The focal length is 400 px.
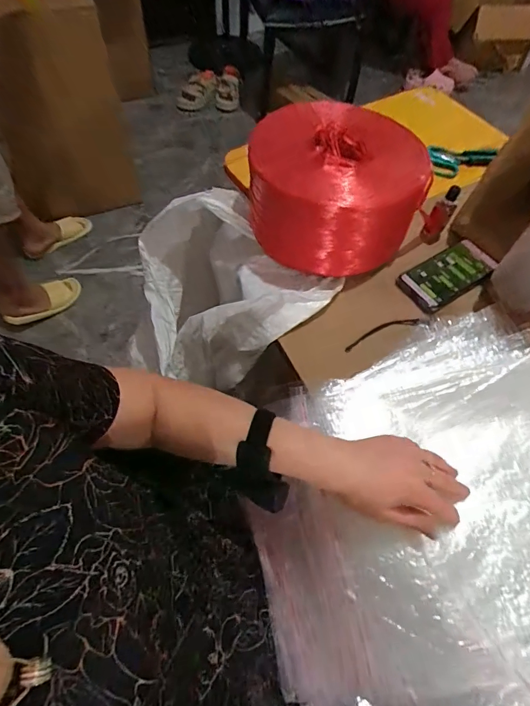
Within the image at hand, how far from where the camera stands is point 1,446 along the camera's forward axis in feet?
0.76

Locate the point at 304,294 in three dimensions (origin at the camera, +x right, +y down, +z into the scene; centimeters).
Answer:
(5.5, -8.1, 55.5)

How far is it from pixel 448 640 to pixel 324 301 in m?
0.40

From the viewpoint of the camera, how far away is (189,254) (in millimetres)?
821

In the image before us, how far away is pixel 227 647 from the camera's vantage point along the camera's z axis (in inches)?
16.47

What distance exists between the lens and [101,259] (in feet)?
4.75

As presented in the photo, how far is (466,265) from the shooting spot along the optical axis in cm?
63.1

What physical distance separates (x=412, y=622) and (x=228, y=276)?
0.52m

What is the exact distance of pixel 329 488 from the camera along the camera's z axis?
0.38m

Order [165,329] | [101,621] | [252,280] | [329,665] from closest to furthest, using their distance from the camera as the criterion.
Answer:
1. [101,621]
2. [329,665]
3. [252,280]
4. [165,329]

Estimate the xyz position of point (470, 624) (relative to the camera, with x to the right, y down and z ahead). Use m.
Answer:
(0.197, 0.260, 0.381)

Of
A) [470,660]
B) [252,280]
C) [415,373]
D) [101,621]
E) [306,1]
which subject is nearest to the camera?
[101,621]

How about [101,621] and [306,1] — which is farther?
[306,1]

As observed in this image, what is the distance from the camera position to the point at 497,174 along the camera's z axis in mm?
608

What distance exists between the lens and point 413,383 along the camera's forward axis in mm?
503

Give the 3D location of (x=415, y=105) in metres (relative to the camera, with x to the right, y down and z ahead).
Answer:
(0.329, -0.542, 0.868)

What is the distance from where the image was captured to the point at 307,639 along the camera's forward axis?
0.44 m

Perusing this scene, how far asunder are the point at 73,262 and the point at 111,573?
1.43 meters

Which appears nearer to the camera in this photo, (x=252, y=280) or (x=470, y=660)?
(x=470, y=660)

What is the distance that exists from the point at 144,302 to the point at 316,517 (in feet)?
3.52

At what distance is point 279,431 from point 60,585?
23.0 centimetres

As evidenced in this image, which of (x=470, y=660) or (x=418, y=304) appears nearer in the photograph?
(x=470, y=660)

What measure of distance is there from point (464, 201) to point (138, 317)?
1040mm
